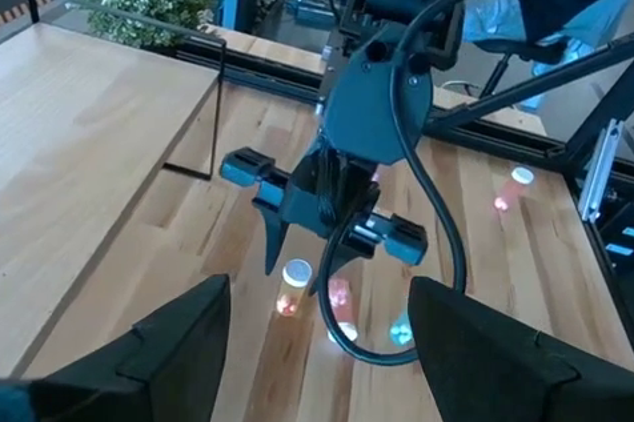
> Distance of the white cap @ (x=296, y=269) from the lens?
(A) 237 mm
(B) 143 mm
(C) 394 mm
C
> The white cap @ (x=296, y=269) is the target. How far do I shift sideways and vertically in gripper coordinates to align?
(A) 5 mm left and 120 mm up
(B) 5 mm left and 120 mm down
B
